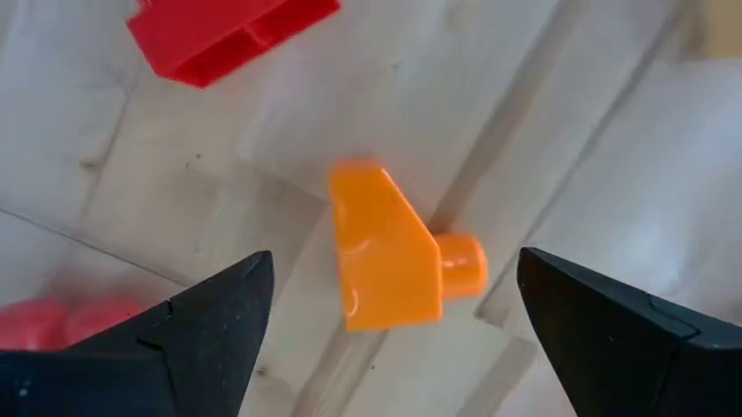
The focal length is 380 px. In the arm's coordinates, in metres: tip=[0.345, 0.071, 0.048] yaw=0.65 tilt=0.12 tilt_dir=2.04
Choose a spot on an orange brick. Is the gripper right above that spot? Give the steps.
Orange brick: pixel (388, 257)
Where the gripper would land: (398, 237)
Offset right in the picture ≈ -0.003 m
Offset up in the picture ≈ -0.008 m
Picture right, in the arm's axes = (cos(yaw), sin(yaw)) = (cos(0.65), sin(0.65)) = (0.796, 0.605)
Picture up, in the arm's axes = (-sin(yaw), cos(yaw)) = (-0.605, 0.796)
Move = offset right · picture right + offset up · picture up = -0.003 · (0.796, 0.605) + (-0.008) · (-0.605, 0.796) = (0.002, -0.008) m
Target = tip + move = (0.345, 0.071) + (0.002, -0.008) = (0.347, 0.063) m
Distance to move = √(0.002² + (-0.008)²) = 0.008 m
Lined up (within 0.02 m)? 0.008 < 0.02, so yes
